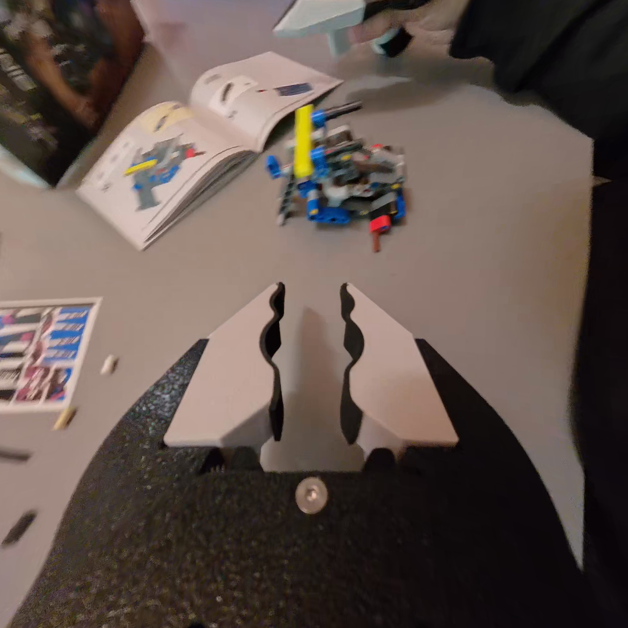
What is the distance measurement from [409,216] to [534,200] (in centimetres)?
9.9

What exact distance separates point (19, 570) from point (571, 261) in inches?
15.14

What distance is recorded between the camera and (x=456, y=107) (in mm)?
253

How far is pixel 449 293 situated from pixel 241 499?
7.07 inches

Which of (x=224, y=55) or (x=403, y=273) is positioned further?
(x=224, y=55)

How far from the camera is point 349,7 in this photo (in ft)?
0.603

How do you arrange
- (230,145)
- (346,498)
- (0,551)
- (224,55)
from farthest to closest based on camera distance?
1. (224,55)
2. (230,145)
3. (0,551)
4. (346,498)

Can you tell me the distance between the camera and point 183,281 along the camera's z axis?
200mm

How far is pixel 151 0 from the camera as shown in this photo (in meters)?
0.369

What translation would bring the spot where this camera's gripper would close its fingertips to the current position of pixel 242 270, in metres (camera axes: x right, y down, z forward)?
(-0.055, -0.019, 0.049)

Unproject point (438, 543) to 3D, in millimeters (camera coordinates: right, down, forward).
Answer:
(21, 38, 44)

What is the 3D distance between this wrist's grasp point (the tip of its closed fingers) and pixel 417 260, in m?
0.092

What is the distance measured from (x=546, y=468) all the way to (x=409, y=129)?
0.279 meters

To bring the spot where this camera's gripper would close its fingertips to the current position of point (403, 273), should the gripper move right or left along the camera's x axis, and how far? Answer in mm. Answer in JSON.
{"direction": "right", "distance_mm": 65}

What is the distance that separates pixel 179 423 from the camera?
6.7 centimetres

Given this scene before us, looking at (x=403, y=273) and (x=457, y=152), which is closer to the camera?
(x=403, y=273)

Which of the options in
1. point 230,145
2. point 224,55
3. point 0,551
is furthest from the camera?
point 224,55

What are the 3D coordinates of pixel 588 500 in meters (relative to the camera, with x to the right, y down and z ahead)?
(0.143, 0.097, 0.137)

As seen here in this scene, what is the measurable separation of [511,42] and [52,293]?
43.5cm

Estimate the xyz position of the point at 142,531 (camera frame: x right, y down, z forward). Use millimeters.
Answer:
(-29, 37, 45)

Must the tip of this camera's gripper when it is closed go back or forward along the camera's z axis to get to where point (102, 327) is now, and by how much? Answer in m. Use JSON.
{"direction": "forward", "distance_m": 0.037}

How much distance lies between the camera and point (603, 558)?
0.413ft

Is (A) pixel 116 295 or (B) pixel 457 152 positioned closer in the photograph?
(A) pixel 116 295

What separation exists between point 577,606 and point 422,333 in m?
0.142

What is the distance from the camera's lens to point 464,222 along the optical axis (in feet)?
0.673

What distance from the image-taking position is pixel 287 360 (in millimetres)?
174

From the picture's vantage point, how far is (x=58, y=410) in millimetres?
170
